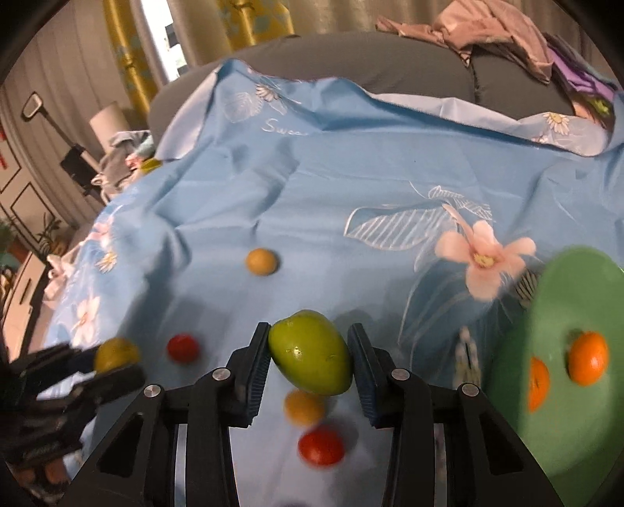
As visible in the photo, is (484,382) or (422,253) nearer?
(484,382)

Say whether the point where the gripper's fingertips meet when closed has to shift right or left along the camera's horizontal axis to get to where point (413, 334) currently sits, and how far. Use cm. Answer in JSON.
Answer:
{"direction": "right", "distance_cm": 7.0}

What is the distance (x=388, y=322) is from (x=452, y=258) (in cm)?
6.8

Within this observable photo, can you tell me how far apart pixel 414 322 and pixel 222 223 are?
7.69 inches

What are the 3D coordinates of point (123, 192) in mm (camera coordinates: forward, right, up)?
(409, -429, 171)

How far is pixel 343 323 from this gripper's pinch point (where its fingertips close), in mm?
51

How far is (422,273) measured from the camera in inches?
6.72

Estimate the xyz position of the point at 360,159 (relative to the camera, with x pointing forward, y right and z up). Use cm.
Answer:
(29.7, 6.7, 14.5)

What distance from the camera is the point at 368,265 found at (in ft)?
0.631

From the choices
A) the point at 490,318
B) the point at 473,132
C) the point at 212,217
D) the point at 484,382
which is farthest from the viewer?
the point at 473,132

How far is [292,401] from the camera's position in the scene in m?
0.130

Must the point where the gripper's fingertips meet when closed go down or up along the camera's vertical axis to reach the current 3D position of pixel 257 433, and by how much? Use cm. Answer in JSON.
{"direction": "down", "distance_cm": 7.8}

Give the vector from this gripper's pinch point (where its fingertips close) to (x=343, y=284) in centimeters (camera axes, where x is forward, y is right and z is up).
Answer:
(6.3, 2.5, 2.3)

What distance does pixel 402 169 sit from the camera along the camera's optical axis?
0.269m

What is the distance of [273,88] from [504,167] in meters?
0.387

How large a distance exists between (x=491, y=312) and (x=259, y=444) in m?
0.179

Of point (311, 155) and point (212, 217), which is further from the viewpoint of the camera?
point (311, 155)

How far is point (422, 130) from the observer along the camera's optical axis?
0.338 metres

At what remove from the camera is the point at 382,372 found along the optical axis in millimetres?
79

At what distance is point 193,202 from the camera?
30.4 centimetres

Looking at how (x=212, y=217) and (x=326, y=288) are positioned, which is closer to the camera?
(x=326, y=288)

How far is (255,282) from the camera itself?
211 mm

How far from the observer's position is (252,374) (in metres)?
0.078

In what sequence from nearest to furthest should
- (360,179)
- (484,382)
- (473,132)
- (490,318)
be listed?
(484,382) < (490,318) < (360,179) < (473,132)

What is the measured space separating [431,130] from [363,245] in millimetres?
313

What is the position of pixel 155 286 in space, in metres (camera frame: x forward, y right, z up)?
(0.207, -0.158, -0.019)

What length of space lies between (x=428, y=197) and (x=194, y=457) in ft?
0.904
